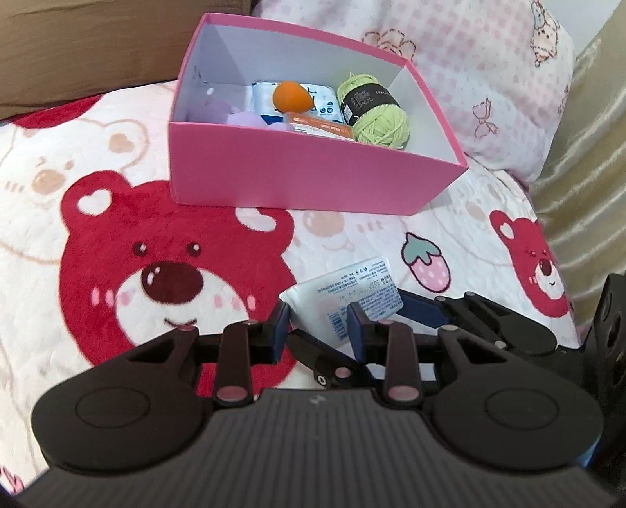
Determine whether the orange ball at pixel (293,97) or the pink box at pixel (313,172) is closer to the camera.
pink box
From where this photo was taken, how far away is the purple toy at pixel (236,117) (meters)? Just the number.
0.275
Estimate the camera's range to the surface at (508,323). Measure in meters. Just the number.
0.154
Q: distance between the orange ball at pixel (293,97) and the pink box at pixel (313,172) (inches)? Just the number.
5.0
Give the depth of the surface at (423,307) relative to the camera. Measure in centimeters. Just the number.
18.9
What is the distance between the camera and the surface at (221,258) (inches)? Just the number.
9.8
